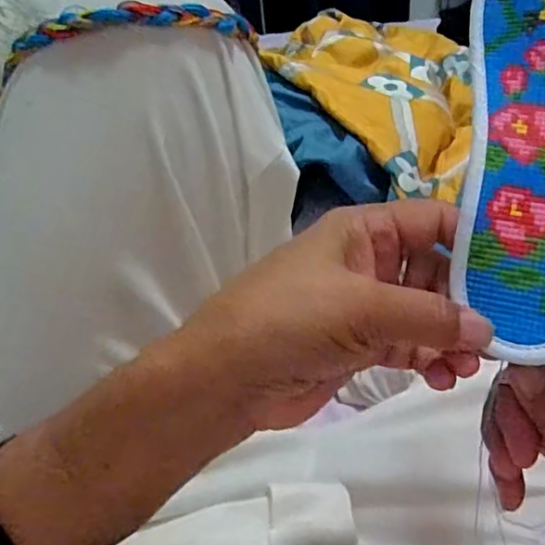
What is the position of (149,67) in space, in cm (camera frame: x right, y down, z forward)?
(-6.0, -10.2, 30.5)

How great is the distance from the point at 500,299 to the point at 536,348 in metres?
0.023

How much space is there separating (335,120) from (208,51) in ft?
1.803

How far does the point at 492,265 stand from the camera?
0.243 m

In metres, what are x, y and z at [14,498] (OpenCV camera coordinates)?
(-0.089, 0.078, 0.248)

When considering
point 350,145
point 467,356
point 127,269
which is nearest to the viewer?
point 467,356

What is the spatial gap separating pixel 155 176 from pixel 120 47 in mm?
65

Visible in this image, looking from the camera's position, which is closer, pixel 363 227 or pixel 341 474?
pixel 363 227

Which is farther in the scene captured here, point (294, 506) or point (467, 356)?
point (294, 506)

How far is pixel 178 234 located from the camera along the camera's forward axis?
0.337 metres

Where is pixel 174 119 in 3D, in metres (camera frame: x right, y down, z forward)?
(-0.050, -0.080, 0.319)

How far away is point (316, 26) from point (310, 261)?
1.076 meters

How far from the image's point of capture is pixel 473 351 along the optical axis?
9.23 inches

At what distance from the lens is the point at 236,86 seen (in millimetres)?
340

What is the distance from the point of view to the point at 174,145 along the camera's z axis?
0.323 metres

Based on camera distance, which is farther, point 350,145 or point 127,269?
point 350,145

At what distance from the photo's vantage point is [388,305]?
0.714 feet

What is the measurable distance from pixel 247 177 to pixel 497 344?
17.6cm

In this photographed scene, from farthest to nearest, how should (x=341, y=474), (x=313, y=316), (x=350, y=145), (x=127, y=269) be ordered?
(x=350, y=145) > (x=341, y=474) > (x=127, y=269) > (x=313, y=316)

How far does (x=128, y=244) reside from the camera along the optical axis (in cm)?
32.8

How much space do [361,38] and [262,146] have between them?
2.390ft

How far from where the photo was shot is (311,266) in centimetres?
22.2

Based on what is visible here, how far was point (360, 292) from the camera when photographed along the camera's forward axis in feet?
0.707
